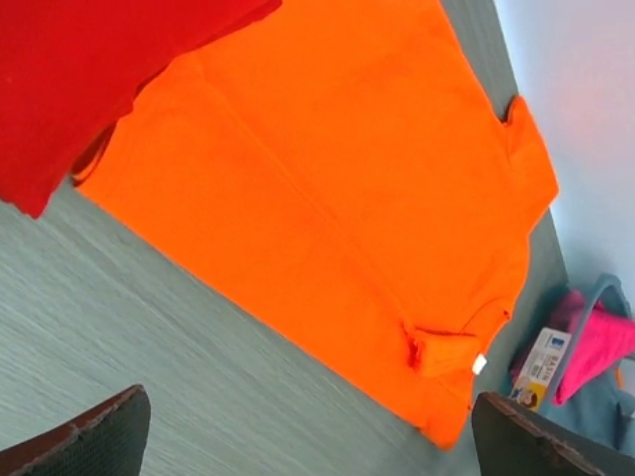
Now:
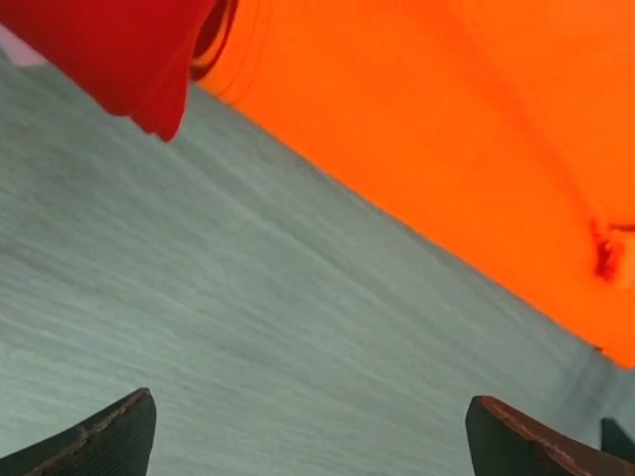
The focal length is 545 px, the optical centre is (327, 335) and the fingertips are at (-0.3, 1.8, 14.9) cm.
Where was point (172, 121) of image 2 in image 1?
[39, 207]
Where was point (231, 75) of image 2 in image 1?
[98, 185]
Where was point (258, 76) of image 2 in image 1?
[118, 188]
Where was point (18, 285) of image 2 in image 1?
out of view
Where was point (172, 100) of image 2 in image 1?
[43, 192]
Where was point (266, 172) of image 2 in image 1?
[123, 250]
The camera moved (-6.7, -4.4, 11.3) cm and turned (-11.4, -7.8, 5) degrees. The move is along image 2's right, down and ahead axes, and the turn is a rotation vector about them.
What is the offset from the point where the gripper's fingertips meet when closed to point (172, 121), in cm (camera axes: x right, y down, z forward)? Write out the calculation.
In image 1: (39, 207)
Lens distortion: small
Corrected for the turn = (39, 207) rotated by (11.4, 7.8, -5) degrees = (99, 121)
Parallax in x = 99 − 172 = -73 px
Pixels from centre = 99 − 327 = -228 px
Depth = (focal length × move right − pixels from centre × move ahead) / parallax = (545 × (-6.7) − (-228) × 11.3) / (-73) = (-3651.5 − (-2576.4)) / (-73) = -1075.1 / (-73) = 14.7 cm
Right of the camera = (x − centre x) × depth / focal length = (172 − 327) × 14.7 / 545 = -4.2 cm
Down from the camera = (y − centre y) × depth / focal length = (121 − 335) × 14.7 / 545 = -5.8 cm
From the fingertips = (right, down, depth) − fingertips = (-4.2, -5.8, 14.7) − (-0.3, 1.8, 14.9) = (-3.9, -7.6, -0.2) cm
Between the fingers? no
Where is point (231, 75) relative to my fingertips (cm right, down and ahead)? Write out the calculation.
In image 1: (98, 185)
Lens distortion: small
Corrected for the turn = (98, 185) rotated by (11.4, 7.8, -5) degrees = (151, 90)
Parallax in x = 151 − 231 = -80 px
Pixels from centre = 151 − 327 = -176 px
Depth = (focal length × move right − pixels from centre × move ahead) / parallax = (545 × (-6.7) − (-176) × 11.3) / (-80) = (-3651.5 − (-1988.8)) / (-80) = -1662.7 / (-80) = 20.8 cm
Right of the camera = (x − centre x) × depth / focal length = (231 − 327) × 20.8 / 545 = -3.7 cm
Down from the camera = (y − centre y) × depth / focal length = (75 − 335) × 20.8 / 545 = -9.9 cm
From the fingertips = (right, down, depth) − fingertips = (-3.7, -9.9, 20.8) − (-0.3, 1.8, 14.9) = (-3.4, -11.7, 5.9) cm
Between the fingers? no
